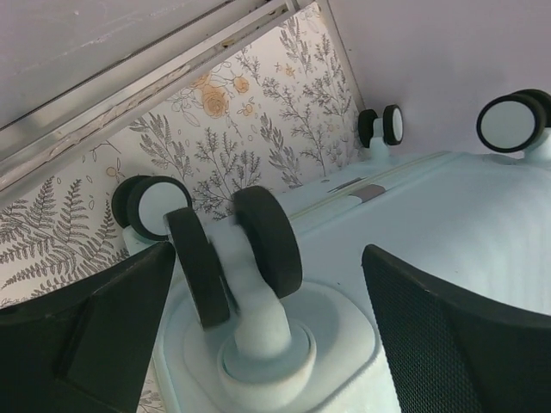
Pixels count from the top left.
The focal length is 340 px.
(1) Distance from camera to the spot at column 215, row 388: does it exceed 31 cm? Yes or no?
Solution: no
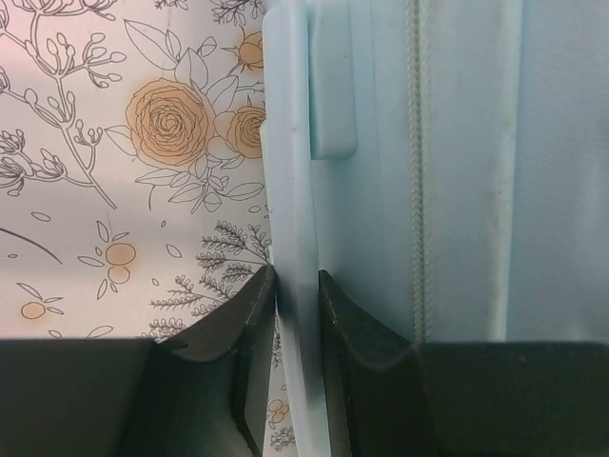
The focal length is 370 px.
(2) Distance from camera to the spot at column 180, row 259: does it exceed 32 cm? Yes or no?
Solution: no
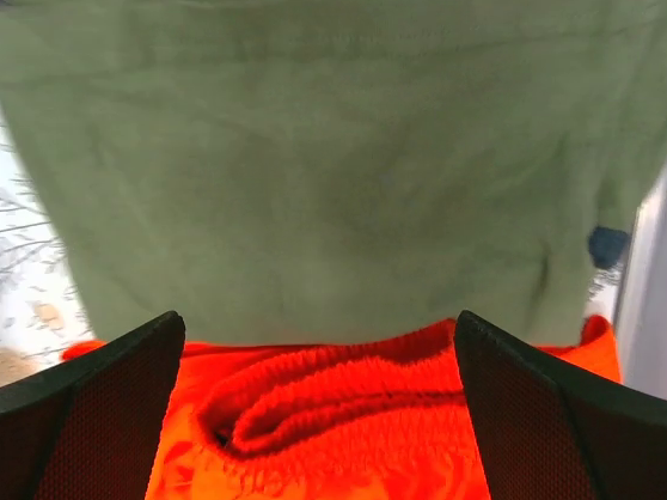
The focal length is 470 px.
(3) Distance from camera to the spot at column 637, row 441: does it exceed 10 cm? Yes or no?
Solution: no
